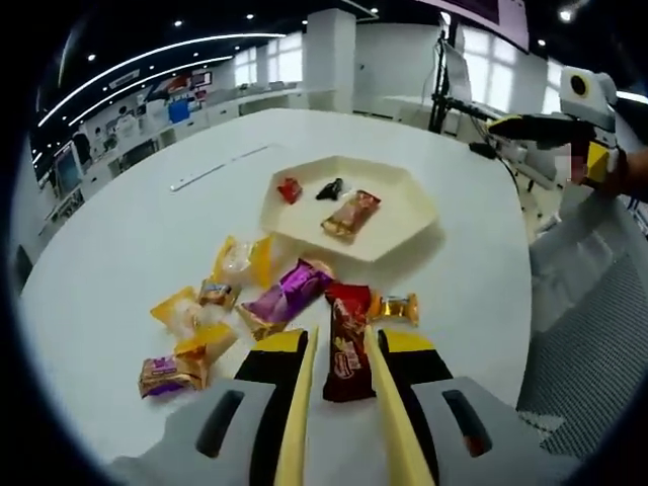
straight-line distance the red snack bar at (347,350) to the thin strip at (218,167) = 17.3 inches
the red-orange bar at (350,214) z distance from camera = 9.2 inches
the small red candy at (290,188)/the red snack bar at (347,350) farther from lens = the small red candy
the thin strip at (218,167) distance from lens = 15.4 inches
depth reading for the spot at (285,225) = 9.5 inches
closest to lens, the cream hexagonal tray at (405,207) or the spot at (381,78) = the cream hexagonal tray at (405,207)
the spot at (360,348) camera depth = 5.2 inches
